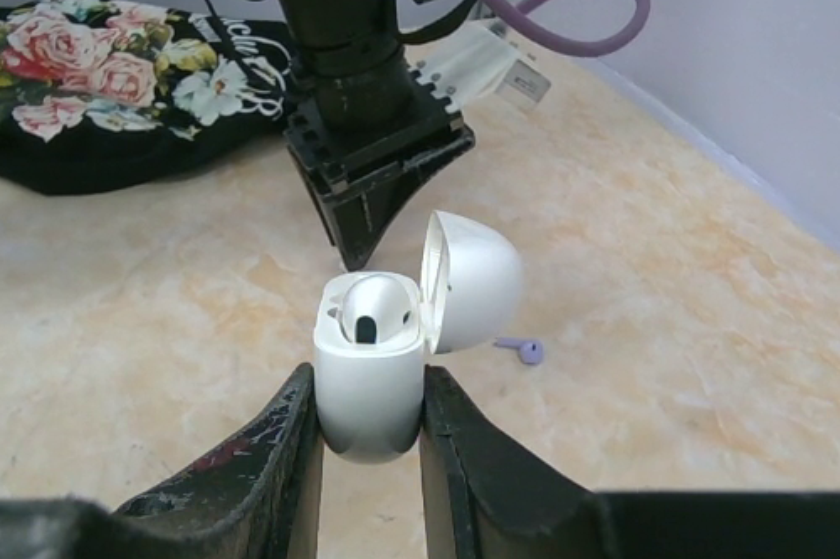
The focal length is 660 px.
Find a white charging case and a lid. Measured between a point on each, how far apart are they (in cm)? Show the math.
White charging case: at (461, 304), depth ≈ 12.4 cm
Lid: at (472, 267), depth ≈ 12.5 cm
Gap in the image plane ≈ 0.7 cm
Depth gap = 12.5 - 12.4 = 0.1 cm
Total distance = √(gap in the image plane² + depth gap²) = √(0.7² + 0.1²) = 0.7 cm
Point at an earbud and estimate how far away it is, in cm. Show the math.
Position in the image: (375, 308)
Opposite edges: (354, 283), (392, 337)
Apparent size = √((392 - 354)² + (337 - 283)²) = 66 px
Physical size ≈ 1.2 cm
Distance = focal length × physical size / apparent size = 660 × 1.2 / 66 = 12.0 cm
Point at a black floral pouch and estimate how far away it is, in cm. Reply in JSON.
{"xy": [69, 91], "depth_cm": 51.2}
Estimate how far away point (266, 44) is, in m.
0.56
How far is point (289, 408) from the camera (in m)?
0.12
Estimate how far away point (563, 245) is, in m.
0.52
